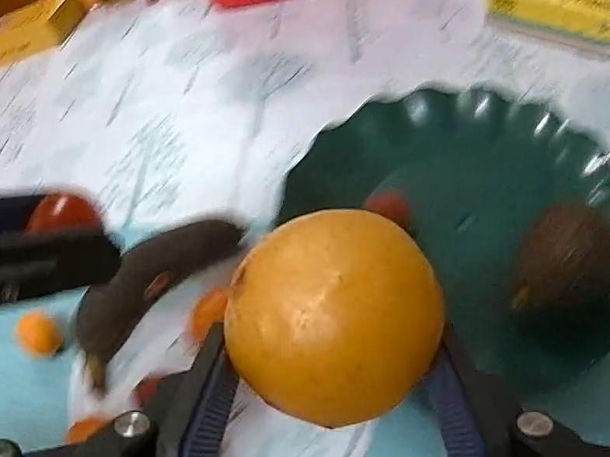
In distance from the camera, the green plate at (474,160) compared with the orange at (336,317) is farther.
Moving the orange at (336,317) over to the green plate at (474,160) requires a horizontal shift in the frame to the right.
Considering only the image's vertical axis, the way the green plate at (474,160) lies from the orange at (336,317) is up.
